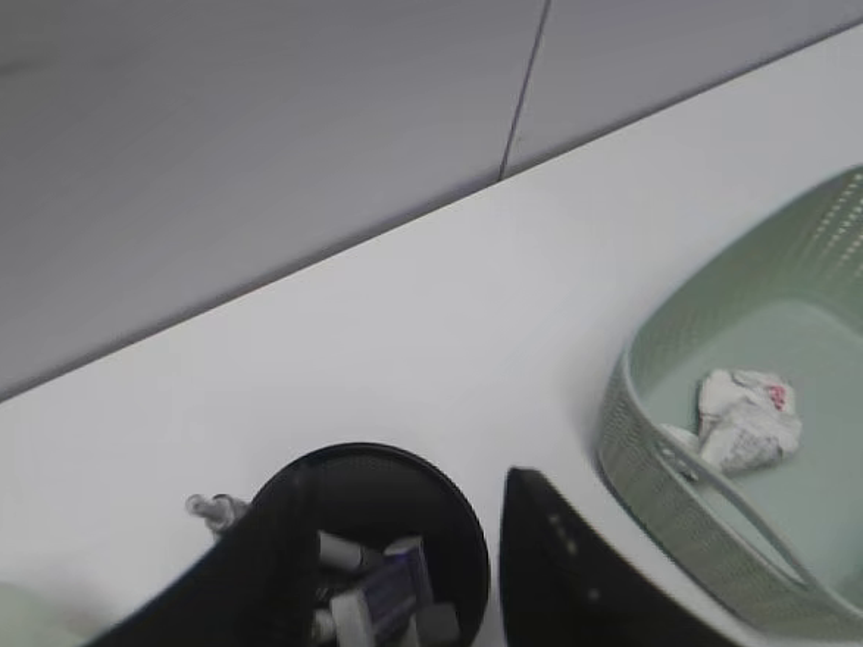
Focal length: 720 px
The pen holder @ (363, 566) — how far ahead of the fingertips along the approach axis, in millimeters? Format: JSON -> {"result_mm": 91}
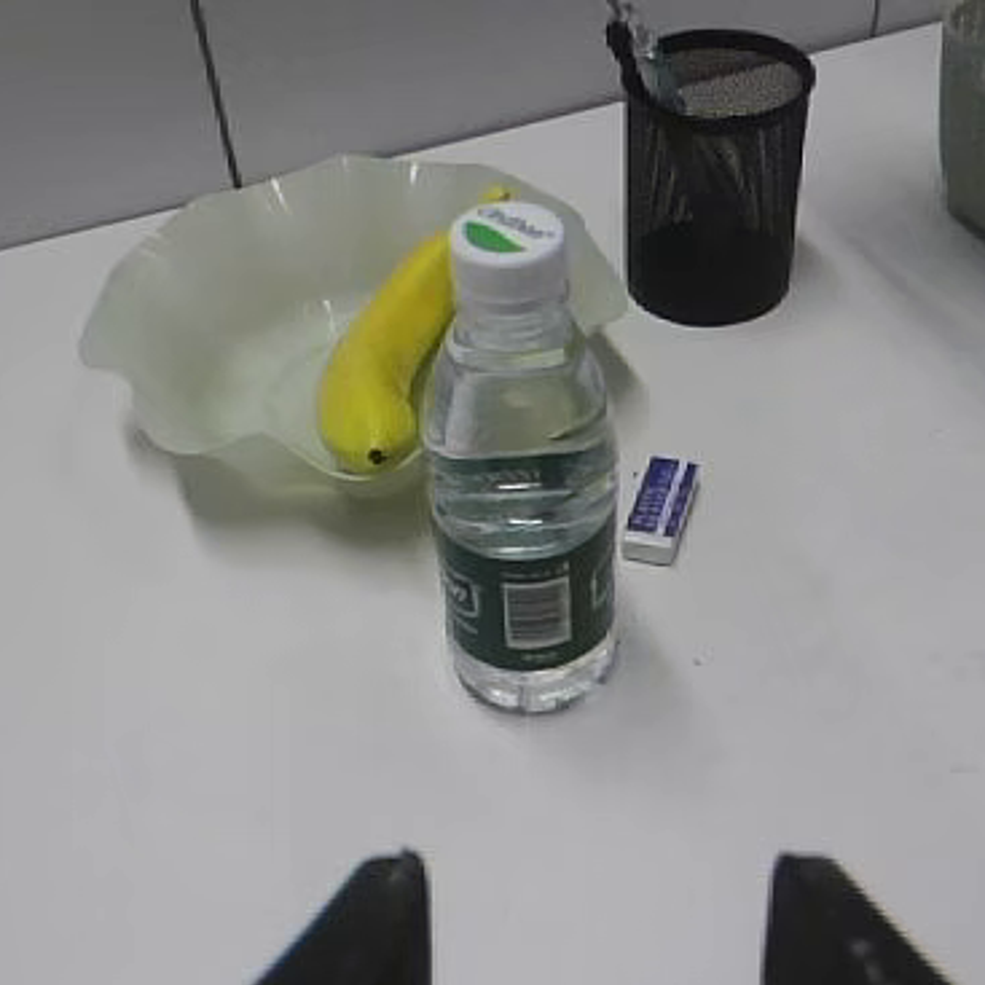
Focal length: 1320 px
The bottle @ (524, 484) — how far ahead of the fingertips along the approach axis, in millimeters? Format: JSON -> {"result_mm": 252}
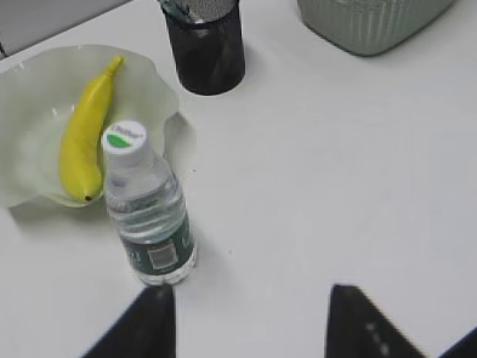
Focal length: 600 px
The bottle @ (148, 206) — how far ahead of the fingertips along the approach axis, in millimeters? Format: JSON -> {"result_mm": 283}
